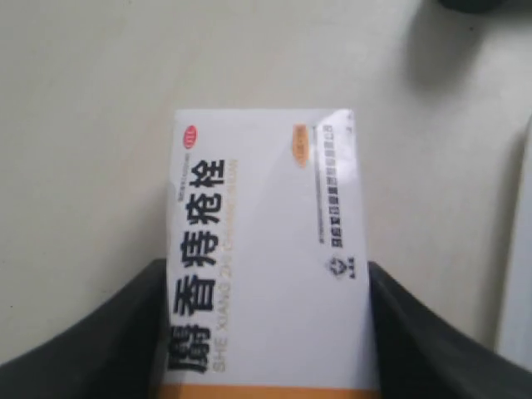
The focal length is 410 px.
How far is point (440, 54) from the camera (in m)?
0.181
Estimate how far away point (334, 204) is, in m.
0.104
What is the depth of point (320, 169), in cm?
10.8
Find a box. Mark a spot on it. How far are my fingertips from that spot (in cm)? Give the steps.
Where the fingertips would meet: at (270, 290), depth ≈ 12.0 cm
Box: at (266, 265), depth ≈ 9.8 cm
Forward = object depth - fingertip depth = 9.8 - 12.0 = -2.2 cm
Right of the fingertips ≈ -0.1 cm
Down from the fingertips ≈ -1.2 cm
Total distance = √(forward² + right² + down²) = √((-2.2)² + (-0.1)² + (-1.2)²) = 2.5 cm
